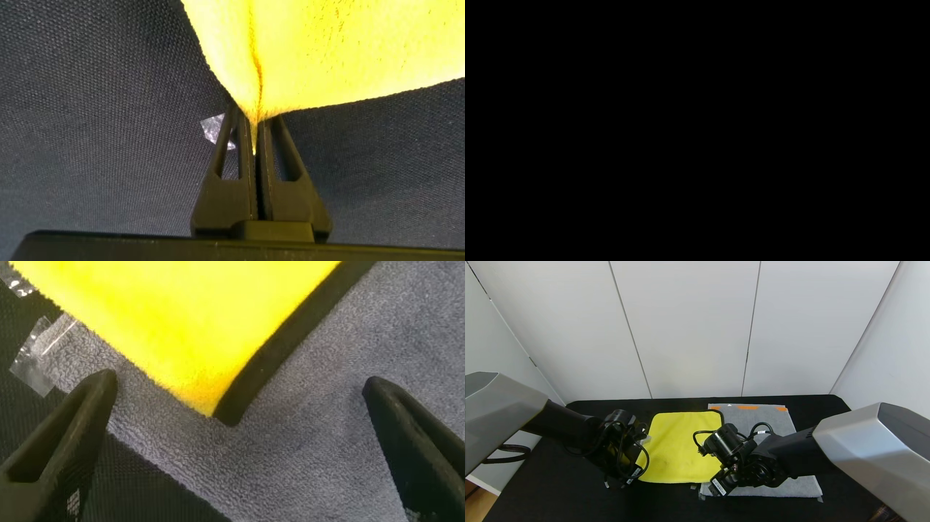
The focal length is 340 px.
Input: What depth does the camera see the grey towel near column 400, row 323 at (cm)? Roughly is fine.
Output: 14 cm.
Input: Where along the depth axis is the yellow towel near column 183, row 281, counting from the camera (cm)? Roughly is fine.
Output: 12 cm.
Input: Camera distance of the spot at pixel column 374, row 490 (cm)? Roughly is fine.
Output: 16 cm.
